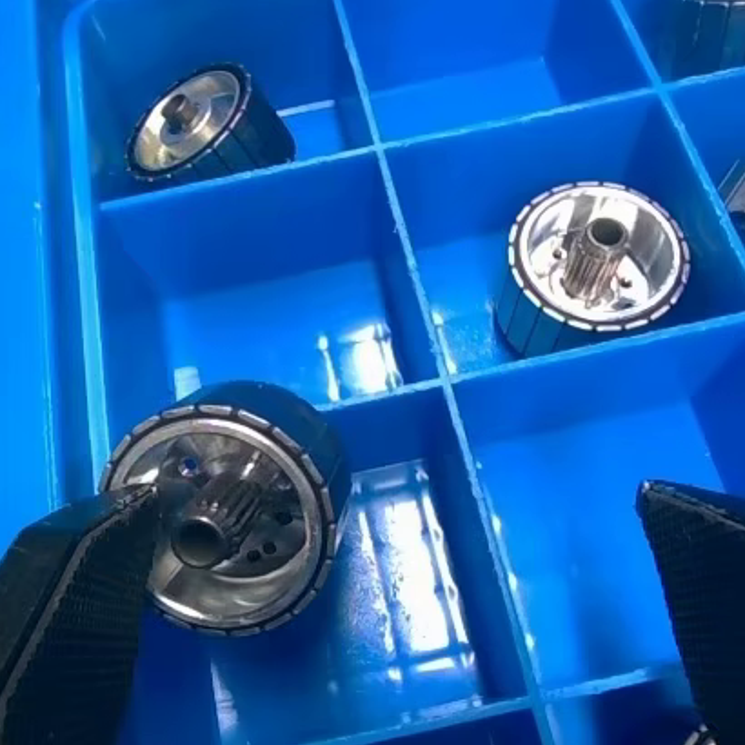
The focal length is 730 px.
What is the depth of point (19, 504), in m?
0.106
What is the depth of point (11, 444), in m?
0.109
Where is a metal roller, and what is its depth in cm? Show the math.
Position in the image: (244, 462)
Edge pixels: (189, 396), (291, 617)
Span in the image = sqrt((291 - 189)^2 + (617 - 396)^2) = 243 px
Physical span ≈ 3.8 cm
Distance from the camera = focal length * physical span / span in the image = 730 * 3.8 / 243 = 11.4 cm
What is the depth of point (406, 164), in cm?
14.0
